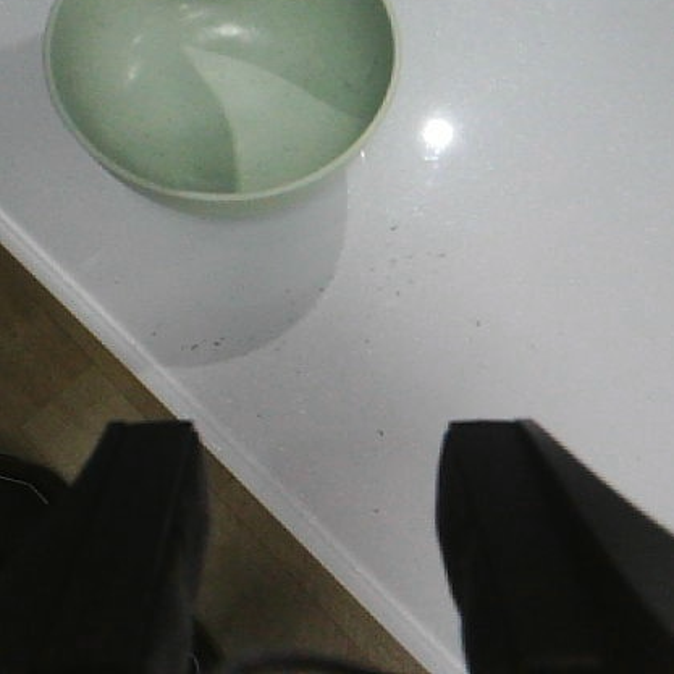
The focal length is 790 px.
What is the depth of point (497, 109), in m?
0.371
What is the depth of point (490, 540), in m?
0.088
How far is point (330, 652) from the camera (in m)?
0.968
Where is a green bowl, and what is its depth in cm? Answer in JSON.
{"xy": [220, 44], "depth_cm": 35.1}
